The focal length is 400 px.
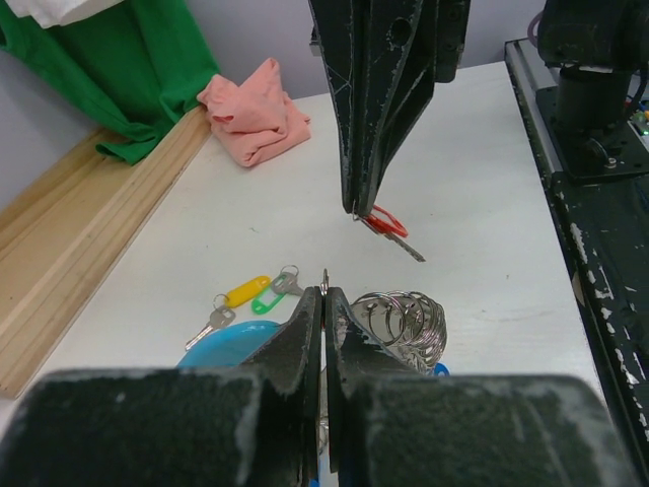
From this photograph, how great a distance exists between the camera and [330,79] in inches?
6.37

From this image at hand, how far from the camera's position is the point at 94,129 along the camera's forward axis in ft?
2.437

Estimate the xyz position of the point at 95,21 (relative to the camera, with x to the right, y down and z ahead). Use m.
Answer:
(-0.353, -0.332, 0.588)

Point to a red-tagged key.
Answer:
(385, 219)

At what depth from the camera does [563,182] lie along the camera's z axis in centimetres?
37.7

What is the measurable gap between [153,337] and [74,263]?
0.141 meters

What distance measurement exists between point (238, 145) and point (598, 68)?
43.6cm

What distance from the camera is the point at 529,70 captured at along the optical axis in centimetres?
56.3

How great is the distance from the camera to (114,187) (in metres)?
0.641

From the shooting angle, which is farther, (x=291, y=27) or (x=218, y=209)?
(x=291, y=27)

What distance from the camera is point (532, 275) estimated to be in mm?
313

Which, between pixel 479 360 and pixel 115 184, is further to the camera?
pixel 115 184

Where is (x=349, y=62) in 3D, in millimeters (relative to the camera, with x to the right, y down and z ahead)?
(7, -71, 156)

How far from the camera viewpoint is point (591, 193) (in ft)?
1.169

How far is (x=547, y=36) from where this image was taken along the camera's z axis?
359 millimetres

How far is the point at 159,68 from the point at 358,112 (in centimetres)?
64.0

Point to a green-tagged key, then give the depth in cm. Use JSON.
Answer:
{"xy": [266, 300], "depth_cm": 36.8}

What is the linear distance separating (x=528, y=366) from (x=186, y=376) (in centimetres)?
27.9

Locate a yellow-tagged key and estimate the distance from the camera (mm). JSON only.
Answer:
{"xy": [245, 292], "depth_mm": 381}

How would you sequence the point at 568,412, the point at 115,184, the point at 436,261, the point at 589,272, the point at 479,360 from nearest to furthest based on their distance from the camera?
the point at 568,412 < the point at 479,360 < the point at 589,272 < the point at 436,261 < the point at 115,184
